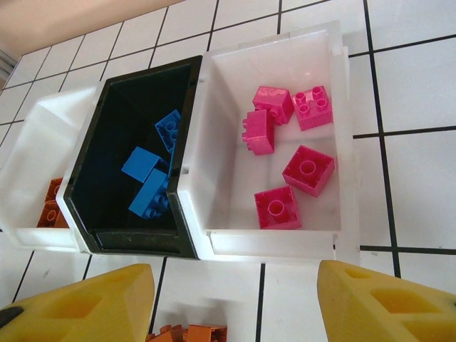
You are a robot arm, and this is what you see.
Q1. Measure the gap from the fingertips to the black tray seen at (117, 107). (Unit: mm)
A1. 268 millimetres.

